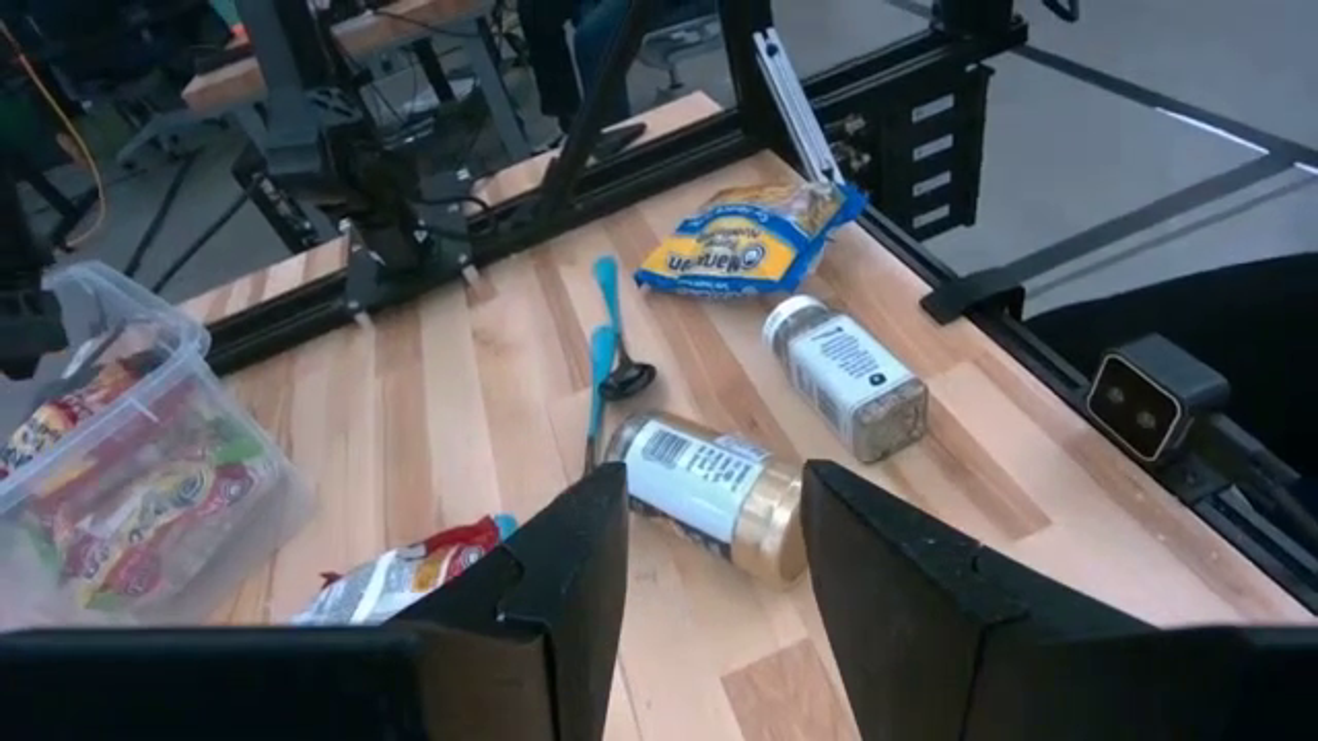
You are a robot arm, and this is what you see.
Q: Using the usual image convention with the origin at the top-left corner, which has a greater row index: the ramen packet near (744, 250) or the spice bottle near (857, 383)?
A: the spice bottle
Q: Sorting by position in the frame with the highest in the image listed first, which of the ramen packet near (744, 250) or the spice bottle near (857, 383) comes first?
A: the ramen packet
